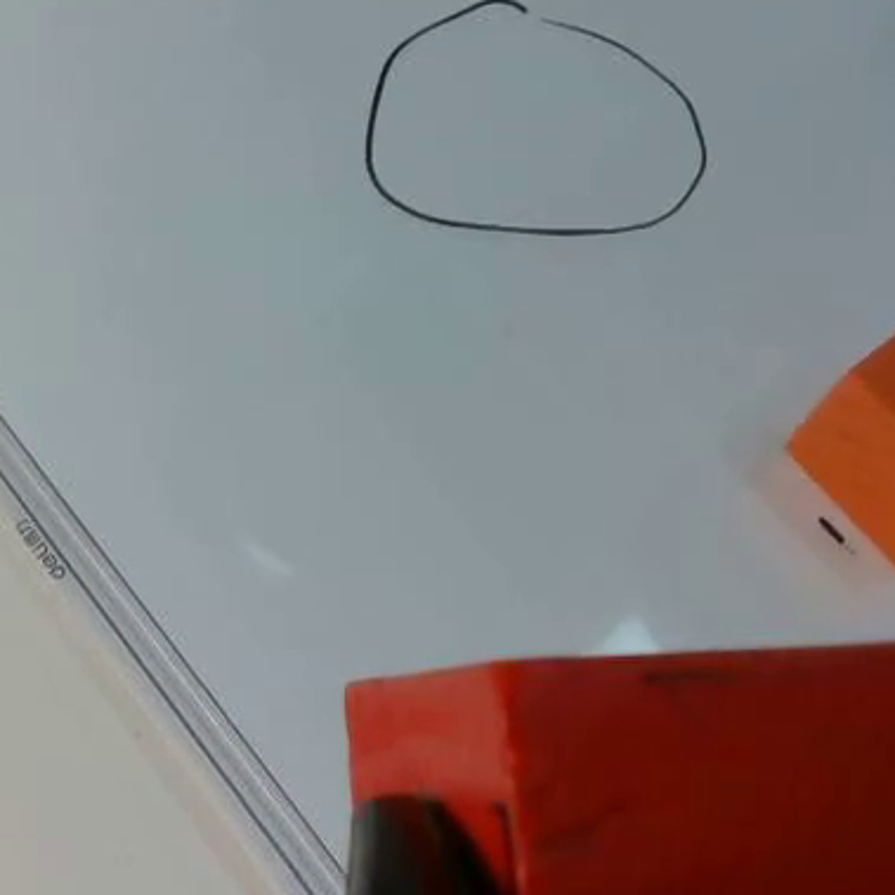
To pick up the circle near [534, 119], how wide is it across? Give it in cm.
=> I'd estimate 10.6 centimetres.
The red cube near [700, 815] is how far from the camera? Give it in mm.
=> Looks like 107 millimetres.
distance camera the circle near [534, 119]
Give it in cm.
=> It's 47.4 centimetres away.
